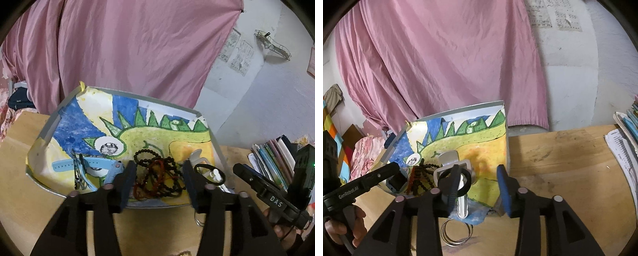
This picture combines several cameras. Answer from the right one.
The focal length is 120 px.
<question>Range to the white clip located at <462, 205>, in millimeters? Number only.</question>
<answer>119</answer>
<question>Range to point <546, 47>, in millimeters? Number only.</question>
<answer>475</answer>
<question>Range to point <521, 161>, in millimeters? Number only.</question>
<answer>187</answer>
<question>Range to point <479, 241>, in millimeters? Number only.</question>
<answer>114</answer>
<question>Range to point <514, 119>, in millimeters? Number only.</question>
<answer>808</answer>
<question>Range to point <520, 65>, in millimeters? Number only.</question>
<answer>543</answer>
